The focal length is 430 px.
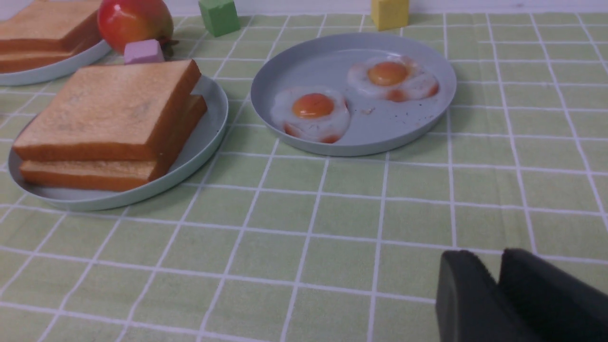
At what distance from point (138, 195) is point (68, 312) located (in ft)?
0.300

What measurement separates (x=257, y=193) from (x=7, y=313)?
0.584 feet

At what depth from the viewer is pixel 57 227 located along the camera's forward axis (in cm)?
32.4

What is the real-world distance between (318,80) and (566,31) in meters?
0.273

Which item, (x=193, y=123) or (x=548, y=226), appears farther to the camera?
(x=193, y=123)

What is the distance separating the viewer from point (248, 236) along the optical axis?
301 millimetres

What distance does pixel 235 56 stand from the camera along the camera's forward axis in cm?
49.3

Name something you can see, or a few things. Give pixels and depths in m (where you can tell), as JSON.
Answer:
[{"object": "grey-blue plate", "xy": [332, 56], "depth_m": 0.461}, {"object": "pale mint-green plate", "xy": [211, 126]}]

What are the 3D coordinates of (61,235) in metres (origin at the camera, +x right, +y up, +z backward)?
(-0.185, -0.042, -0.318)

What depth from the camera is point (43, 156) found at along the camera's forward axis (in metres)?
0.340

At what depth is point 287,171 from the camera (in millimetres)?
345

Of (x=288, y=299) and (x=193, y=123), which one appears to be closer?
(x=288, y=299)

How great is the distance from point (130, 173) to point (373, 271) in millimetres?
197

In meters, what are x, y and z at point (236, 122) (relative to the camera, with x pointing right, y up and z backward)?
(-0.071, 0.053, -0.400)

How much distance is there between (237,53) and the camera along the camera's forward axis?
1.635ft

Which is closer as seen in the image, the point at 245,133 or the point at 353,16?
the point at 245,133

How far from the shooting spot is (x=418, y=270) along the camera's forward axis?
0.880 ft

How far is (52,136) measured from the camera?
33.8 centimetres
